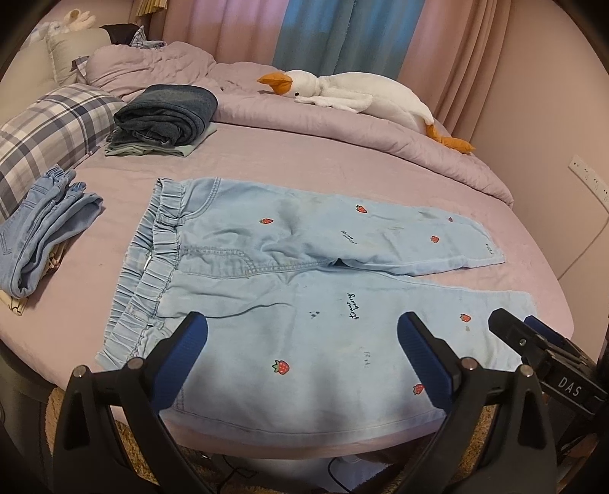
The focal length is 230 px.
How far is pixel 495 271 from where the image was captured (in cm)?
37.2

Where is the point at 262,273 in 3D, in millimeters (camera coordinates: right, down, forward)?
(-47, 28, 258)

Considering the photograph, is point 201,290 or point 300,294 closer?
point 201,290

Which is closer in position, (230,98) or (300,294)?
(300,294)

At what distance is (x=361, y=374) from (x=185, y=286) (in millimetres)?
200

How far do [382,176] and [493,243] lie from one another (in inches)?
13.25

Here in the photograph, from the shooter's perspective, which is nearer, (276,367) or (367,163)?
(276,367)

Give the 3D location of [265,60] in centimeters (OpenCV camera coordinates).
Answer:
(-23.2, -112.4, 104.1)

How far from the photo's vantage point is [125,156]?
0.39 meters

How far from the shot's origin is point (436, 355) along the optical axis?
0.07 metres

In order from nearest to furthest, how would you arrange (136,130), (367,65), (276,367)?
(276,367), (136,130), (367,65)

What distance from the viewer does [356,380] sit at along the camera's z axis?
19.5cm

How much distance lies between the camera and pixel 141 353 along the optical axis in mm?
157

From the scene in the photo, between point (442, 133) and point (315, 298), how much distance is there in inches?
45.80

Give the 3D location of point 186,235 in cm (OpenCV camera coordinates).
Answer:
(-14.1, -1.6, 25.7)

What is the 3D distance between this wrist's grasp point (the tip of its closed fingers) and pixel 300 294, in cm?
12.3

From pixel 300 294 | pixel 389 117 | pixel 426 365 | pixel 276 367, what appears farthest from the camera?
pixel 389 117

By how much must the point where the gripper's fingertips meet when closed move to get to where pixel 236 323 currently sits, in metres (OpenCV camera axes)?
(-0.064, 0.037, 0.079)

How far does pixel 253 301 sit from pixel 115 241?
8.50 inches

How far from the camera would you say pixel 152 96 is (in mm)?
361

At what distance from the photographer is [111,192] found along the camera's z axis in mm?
300

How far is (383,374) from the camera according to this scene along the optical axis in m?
0.20

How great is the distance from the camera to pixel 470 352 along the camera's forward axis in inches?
9.10

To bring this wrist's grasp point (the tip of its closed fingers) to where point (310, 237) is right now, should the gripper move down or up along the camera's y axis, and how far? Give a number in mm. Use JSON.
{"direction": "up", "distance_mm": 48}

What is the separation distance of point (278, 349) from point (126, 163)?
48.2cm

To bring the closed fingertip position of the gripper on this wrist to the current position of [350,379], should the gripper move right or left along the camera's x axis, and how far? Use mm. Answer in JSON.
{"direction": "right", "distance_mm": 44}
